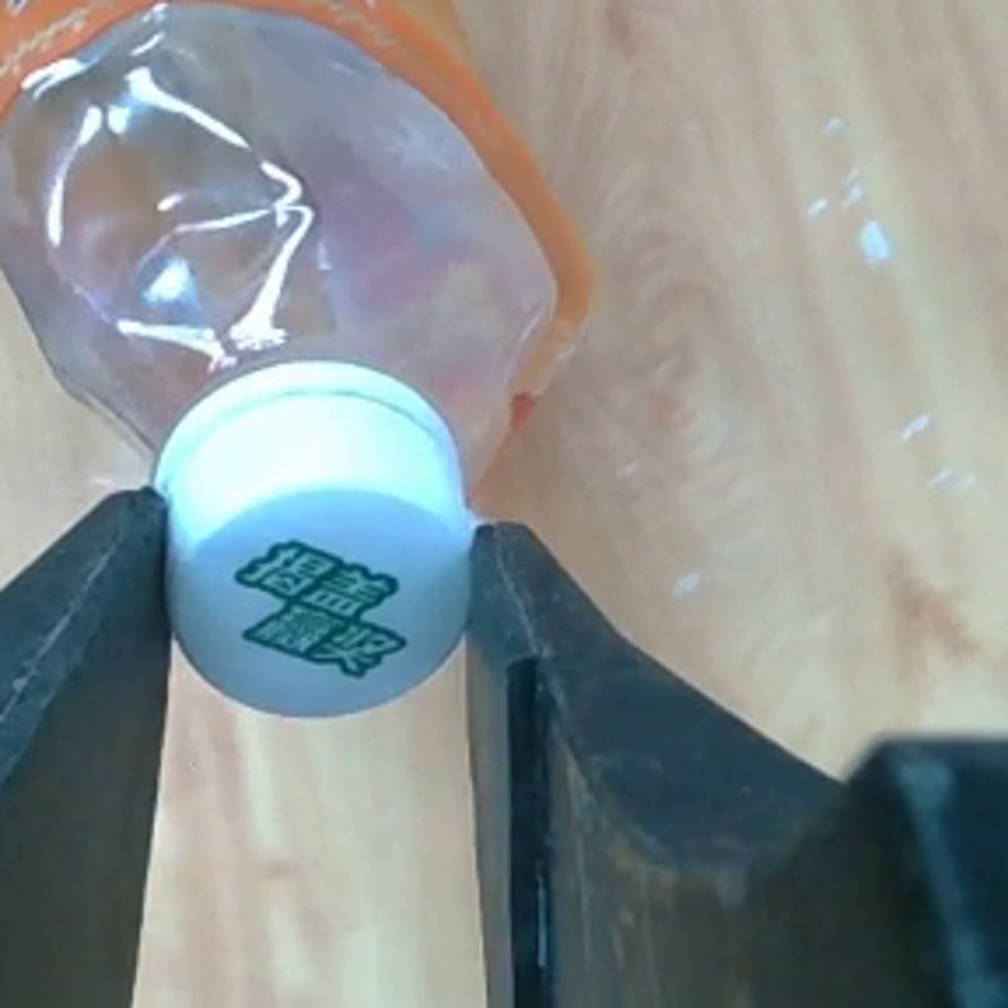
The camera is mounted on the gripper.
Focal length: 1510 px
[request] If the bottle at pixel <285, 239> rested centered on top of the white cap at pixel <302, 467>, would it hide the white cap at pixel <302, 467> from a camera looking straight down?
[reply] yes
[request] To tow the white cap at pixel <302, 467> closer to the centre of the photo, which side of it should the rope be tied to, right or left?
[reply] right
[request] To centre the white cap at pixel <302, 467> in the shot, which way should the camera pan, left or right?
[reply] left
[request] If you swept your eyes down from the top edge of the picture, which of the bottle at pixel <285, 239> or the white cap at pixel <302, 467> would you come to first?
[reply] the bottle
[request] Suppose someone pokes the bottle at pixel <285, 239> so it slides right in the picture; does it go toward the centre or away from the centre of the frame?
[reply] toward the centre
